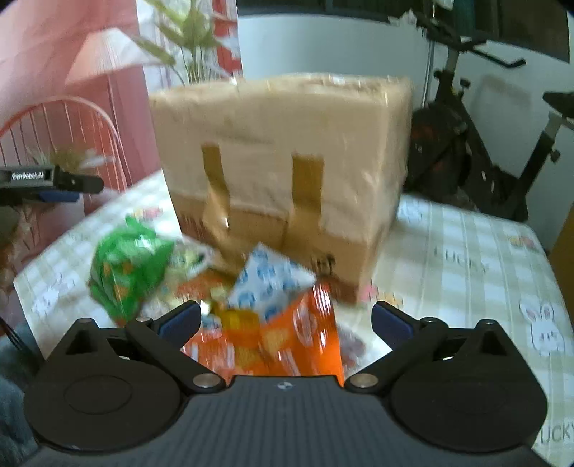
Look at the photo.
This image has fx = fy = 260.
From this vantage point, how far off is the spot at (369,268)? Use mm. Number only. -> 270
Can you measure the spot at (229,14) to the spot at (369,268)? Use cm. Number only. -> 90.6
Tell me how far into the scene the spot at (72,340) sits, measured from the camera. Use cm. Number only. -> 6.2
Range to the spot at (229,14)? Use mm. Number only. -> 652
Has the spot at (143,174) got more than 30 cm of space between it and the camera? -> yes
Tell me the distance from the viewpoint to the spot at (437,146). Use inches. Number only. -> 43.5
